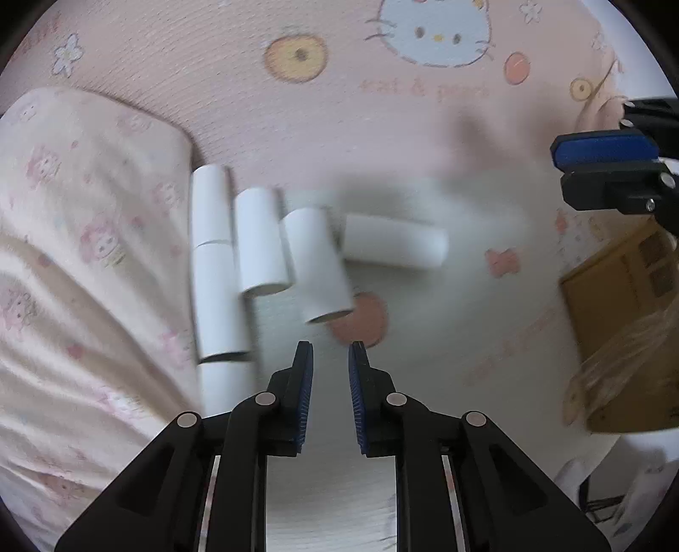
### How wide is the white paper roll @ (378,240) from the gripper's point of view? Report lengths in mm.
44 millimeters

